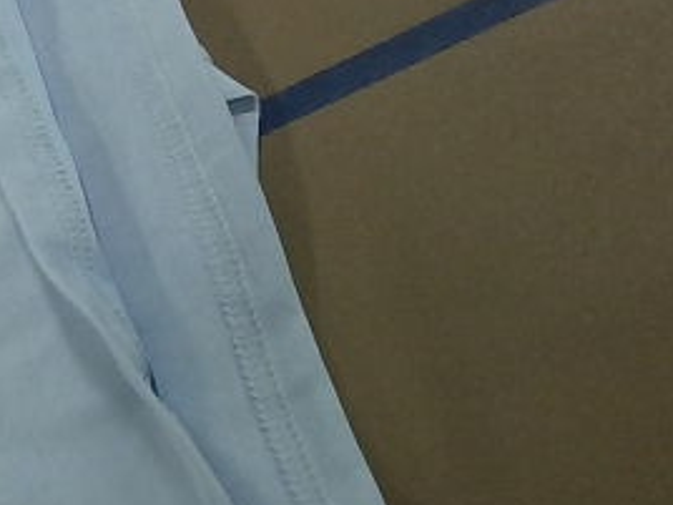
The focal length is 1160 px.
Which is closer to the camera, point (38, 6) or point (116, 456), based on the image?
point (116, 456)

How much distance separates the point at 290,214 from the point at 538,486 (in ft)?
0.293

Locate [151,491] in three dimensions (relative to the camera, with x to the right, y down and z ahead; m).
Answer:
(-0.045, 0.058, 0.281)

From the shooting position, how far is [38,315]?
1.008ft

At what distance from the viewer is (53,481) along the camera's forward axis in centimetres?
29.0

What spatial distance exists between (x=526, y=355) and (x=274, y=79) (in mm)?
100

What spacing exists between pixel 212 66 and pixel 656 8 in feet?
0.368

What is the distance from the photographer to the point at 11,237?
31.9cm

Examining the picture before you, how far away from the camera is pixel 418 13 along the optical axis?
302 mm

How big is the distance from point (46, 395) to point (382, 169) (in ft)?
0.345

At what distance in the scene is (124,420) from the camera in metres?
0.289

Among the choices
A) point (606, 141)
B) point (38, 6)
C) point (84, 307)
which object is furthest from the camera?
point (38, 6)

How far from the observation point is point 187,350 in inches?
11.32

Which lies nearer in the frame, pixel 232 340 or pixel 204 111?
pixel 232 340

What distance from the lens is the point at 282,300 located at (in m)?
0.287

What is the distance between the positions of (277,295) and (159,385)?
3.7 cm

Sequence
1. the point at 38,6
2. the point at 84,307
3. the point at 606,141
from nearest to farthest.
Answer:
the point at 606,141, the point at 84,307, the point at 38,6

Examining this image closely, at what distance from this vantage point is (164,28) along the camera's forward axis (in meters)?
0.322

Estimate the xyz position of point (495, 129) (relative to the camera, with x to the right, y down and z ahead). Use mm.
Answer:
(37, -29, 285)

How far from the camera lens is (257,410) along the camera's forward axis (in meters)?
0.278

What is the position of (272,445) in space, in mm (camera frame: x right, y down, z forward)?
(-15, 45, 273)

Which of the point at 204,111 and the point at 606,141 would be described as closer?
the point at 606,141
